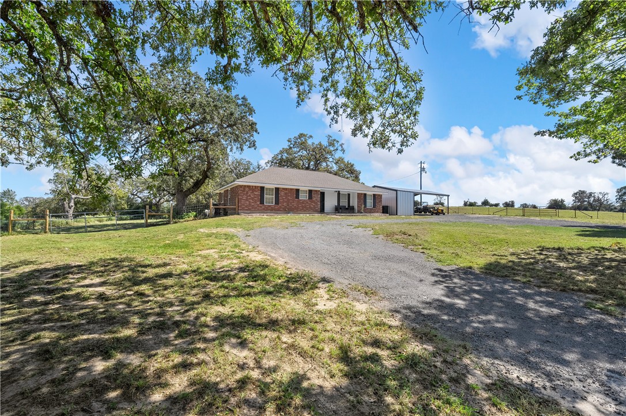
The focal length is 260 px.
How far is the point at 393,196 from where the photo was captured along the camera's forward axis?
105 feet

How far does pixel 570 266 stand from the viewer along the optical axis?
634 centimetres

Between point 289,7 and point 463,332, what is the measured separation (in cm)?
739

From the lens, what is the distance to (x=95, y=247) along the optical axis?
8.81 meters

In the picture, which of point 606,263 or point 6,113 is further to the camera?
point 6,113

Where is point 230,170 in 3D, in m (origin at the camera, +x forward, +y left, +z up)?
(32.44, 10.51, 4.76)

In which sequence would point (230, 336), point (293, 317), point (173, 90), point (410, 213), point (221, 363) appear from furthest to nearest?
point (410, 213) > point (173, 90) > point (293, 317) > point (230, 336) > point (221, 363)

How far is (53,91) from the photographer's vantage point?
5.69m

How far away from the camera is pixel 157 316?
3.46 meters

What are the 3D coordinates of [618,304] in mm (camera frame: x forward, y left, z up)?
(4121, -4929, -1555)

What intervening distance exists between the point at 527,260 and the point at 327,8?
26.1 ft

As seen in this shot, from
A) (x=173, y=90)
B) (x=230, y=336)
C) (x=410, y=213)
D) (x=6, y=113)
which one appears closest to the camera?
(x=230, y=336)

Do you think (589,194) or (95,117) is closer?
(95,117)

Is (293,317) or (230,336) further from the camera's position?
(293,317)

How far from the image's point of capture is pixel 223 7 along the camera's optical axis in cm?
560

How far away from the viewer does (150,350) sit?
104 inches

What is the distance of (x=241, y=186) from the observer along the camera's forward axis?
22.2 m

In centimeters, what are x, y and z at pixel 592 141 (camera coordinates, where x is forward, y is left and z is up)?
(1180, -1295, 309)

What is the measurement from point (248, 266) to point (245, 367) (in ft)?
12.3

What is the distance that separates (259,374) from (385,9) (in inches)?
241

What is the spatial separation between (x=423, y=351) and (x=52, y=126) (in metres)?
10.9

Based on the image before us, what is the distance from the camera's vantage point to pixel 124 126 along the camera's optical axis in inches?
647

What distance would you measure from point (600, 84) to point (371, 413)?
12646mm
